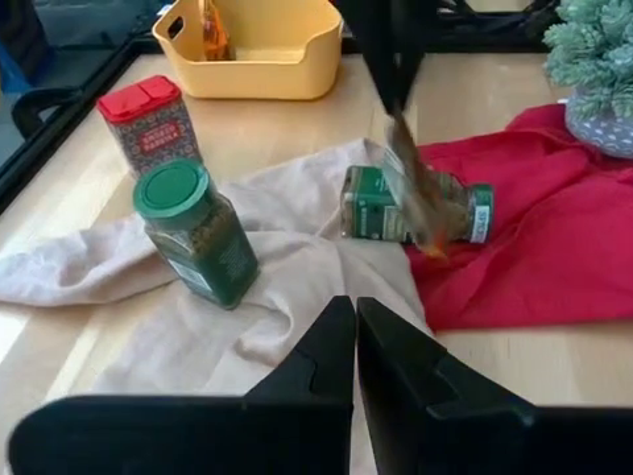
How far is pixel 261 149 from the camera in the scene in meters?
0.436

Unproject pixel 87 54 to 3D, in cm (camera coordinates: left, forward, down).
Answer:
(153.3, 279.4, -122.2)

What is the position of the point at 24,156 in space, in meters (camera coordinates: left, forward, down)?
(0.309, 0.438, -0.086)

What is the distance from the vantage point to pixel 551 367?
0.262 metres

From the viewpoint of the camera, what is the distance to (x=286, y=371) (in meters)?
0.066

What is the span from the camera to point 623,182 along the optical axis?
0.310 meters

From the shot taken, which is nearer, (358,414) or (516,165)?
(358,414)

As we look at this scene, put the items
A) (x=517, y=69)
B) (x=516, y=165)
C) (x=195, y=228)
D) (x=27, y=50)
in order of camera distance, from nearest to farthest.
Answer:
(x=195, y=228) < (x=516, y=165) < (x=517, y=69) < (x=27, y=50)

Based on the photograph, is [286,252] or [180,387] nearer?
[180,387]

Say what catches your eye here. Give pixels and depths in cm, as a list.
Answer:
- boxy red-capped tin (149,124): 36.8 cm
- dark-green jar (373,214): 31.4 cm

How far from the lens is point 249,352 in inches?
10.33

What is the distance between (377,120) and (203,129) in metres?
0.190

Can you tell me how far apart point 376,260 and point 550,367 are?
0.125 m

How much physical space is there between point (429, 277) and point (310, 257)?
0.282ft

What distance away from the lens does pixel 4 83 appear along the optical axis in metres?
2.514

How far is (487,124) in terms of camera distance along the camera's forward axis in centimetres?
43.5

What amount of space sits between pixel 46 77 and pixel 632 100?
3.172 meters

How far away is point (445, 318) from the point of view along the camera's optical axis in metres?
0.279
